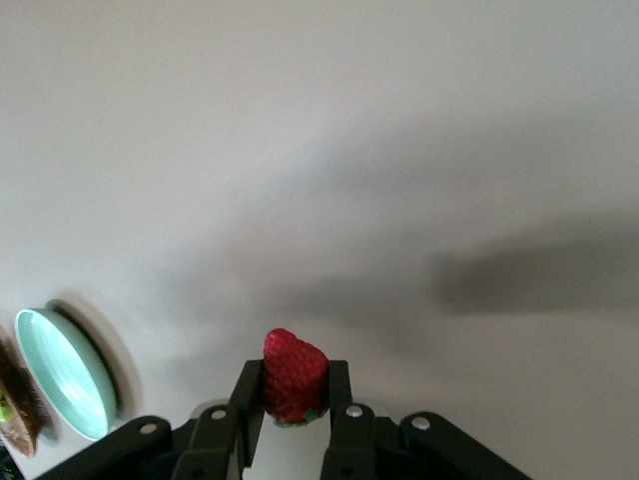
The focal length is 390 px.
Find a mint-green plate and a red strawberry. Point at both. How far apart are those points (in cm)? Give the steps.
Mint-green plate: at (67, 369), depth ≈ 52.1 cm
Red strawberry: at (296, 367), depth ≈ 14.8 cm
Offset across the image ≈ 36.0 cm
Depth offset = 52.1 - 14.8 = 37.3 cm
Straight-line distance = √(offset across the image² + depth offset²) = √(36.0² + 37.3²) = 51.8 cm
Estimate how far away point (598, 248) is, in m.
0.172
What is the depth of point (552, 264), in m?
0.184
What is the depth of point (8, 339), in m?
0.633
